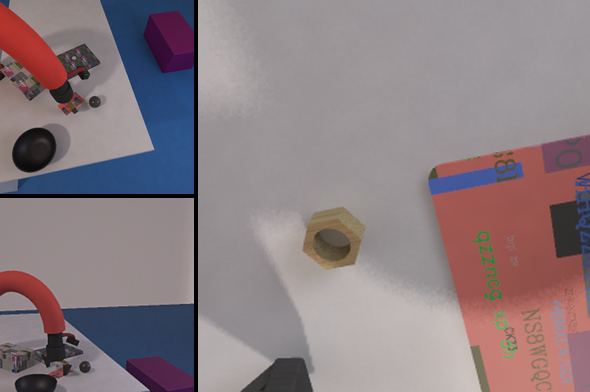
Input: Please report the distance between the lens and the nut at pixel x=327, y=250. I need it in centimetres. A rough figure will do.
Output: 10cm
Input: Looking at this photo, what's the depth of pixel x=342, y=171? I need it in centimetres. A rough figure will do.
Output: 9cm
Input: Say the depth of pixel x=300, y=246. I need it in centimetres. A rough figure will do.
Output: 10cm
